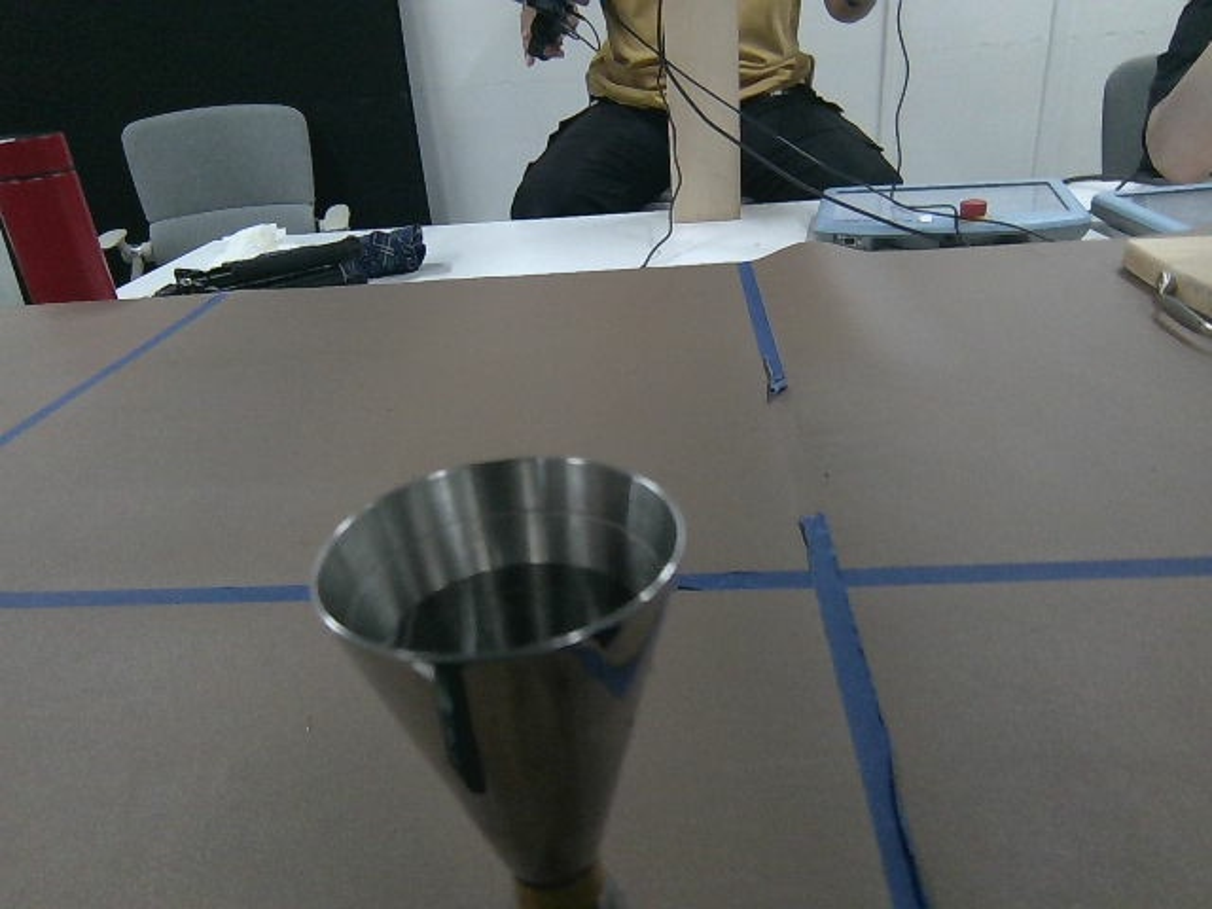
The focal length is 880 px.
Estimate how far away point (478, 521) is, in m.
0.135
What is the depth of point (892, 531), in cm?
32.1
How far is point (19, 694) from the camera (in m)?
0.281
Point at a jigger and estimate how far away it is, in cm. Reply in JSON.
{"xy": [495, 595], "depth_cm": 13.6}
